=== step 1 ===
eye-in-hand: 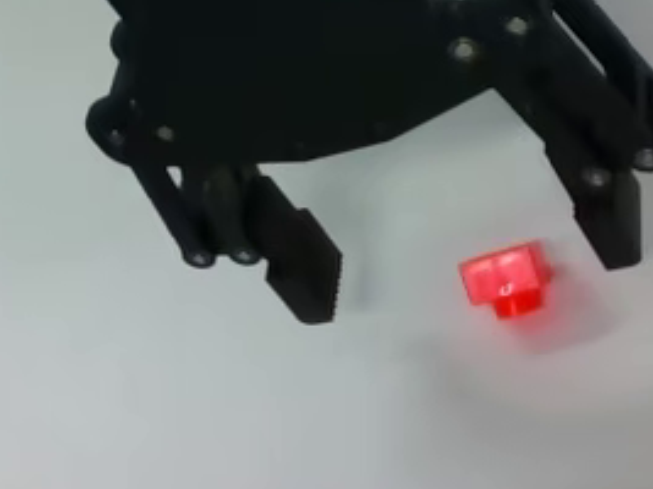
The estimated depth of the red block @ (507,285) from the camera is 32 cm.
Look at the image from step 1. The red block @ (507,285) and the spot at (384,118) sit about 7 cm from each other.
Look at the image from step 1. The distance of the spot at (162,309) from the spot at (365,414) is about 6 cm.
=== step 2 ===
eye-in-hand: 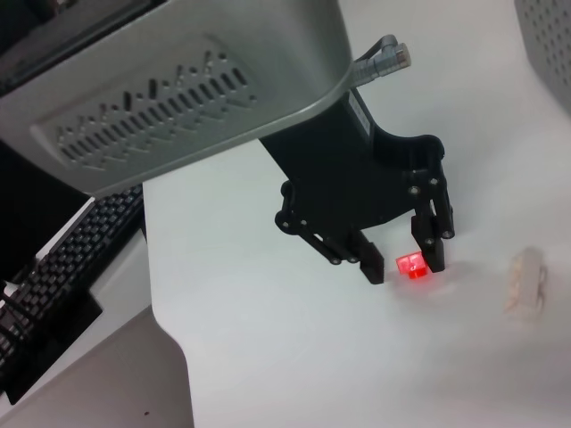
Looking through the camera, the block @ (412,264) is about 31 cm away.
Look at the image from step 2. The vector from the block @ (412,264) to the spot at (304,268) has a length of 8 cm.
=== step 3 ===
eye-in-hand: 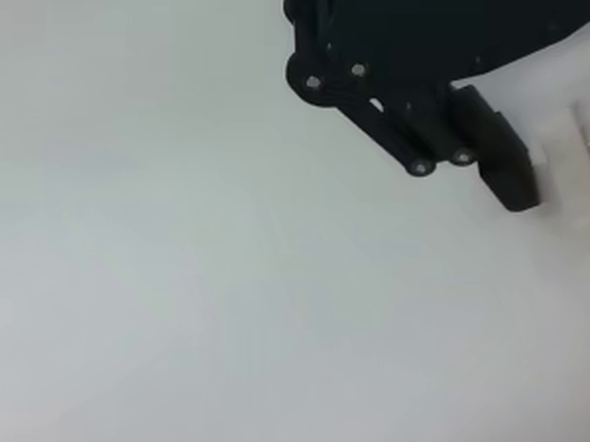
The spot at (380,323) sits 30 cm from the camera.
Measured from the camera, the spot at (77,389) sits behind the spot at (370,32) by 11 cm.
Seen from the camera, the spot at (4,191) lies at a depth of 38 cm.
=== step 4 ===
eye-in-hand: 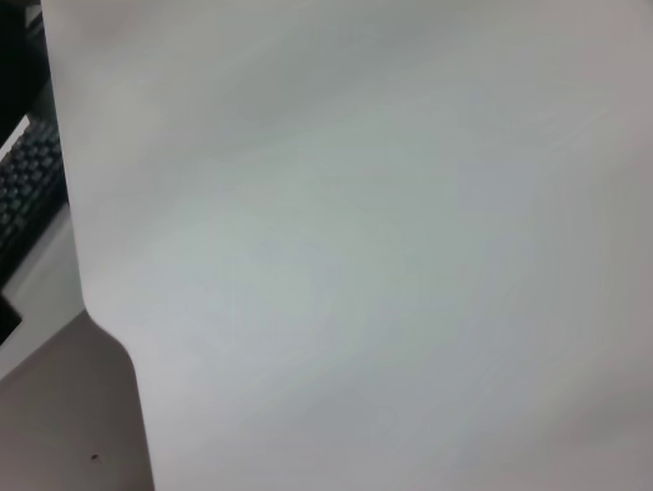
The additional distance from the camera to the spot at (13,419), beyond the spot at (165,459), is 41 cm.
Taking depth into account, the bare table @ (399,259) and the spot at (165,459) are 13 cm apart.
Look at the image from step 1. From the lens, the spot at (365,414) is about 33 cm away.
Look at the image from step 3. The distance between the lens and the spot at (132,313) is 34 cm.
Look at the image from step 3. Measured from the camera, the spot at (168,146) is 36 cm away.
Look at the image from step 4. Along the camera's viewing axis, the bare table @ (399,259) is 32 cm out.
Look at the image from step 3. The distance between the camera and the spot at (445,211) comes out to 31 cm.
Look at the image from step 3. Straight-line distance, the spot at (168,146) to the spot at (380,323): 10 cm.
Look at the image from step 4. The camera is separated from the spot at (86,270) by 42 cm.
